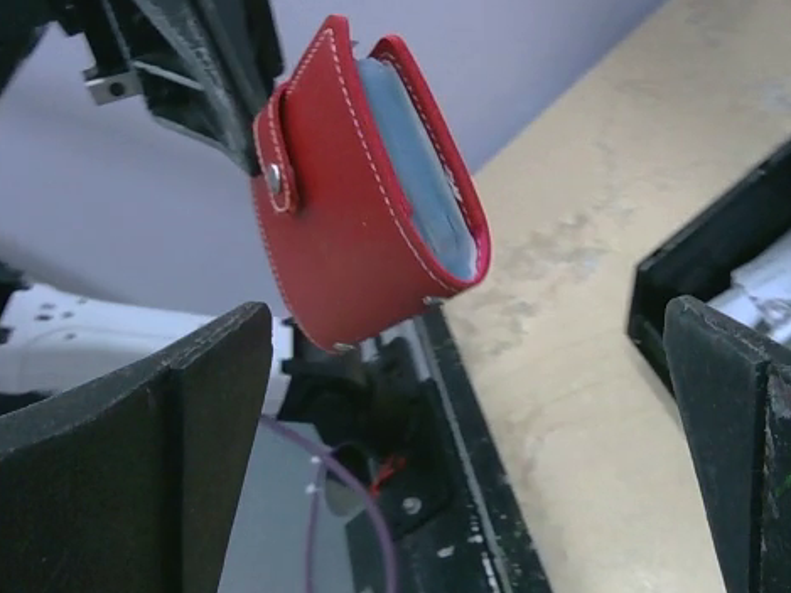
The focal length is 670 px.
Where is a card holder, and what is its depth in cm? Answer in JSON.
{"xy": [371, 221], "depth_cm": 17.3}
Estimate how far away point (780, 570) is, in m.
0.094
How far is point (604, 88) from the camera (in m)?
0.711
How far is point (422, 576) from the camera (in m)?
0.513
